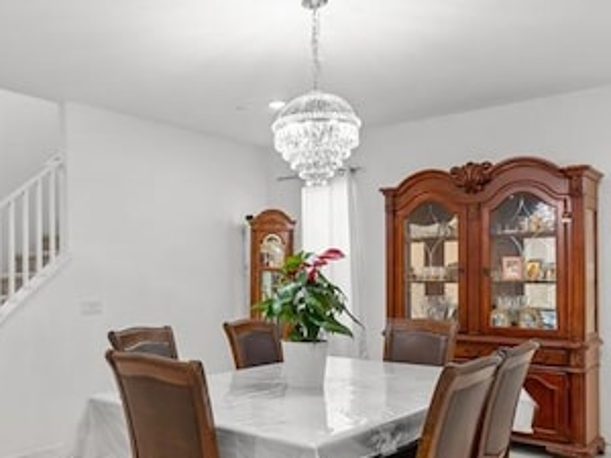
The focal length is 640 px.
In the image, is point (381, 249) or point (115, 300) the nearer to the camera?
point (115, 300)

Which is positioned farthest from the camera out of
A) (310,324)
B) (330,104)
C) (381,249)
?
(381,249)

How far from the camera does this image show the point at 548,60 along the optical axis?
438 cm

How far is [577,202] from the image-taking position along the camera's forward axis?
15.4ft

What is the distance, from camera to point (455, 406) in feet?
6.97

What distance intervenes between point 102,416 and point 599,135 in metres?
4.06

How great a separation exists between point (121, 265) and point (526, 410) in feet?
9.86

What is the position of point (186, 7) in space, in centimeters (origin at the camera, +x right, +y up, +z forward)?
(-59, 107, 315)

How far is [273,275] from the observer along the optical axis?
6.06 m

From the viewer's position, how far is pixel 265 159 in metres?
6.67

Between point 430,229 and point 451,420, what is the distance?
3206mm

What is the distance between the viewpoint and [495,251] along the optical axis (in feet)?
16.3

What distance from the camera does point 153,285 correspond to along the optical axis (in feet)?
17.1

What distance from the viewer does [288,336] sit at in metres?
2.90

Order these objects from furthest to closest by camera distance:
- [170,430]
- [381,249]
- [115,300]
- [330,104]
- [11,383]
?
[381,249]
[115,300]
[11,383]
[330,104]
[170,430]

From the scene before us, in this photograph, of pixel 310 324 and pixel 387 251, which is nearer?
pixel 310 324

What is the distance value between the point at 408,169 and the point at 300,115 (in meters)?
2.66

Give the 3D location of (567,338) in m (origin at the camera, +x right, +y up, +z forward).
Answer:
(1.66, -0.74, 4.58)

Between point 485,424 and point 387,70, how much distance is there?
99.9 inches

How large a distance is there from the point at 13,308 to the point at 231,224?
2487mm

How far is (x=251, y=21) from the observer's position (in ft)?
11.1

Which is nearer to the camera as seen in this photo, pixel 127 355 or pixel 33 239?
pixel 127 355

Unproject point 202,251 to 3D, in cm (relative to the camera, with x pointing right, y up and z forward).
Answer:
(-94, -20, 575)
